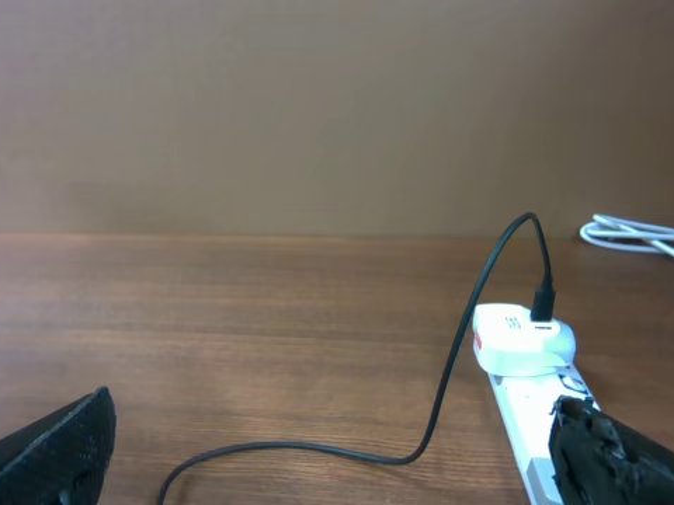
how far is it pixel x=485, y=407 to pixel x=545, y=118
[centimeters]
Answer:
38.8
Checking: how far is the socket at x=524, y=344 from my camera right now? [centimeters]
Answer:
33.2
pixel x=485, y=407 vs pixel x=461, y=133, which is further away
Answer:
pixel x=461, y=133
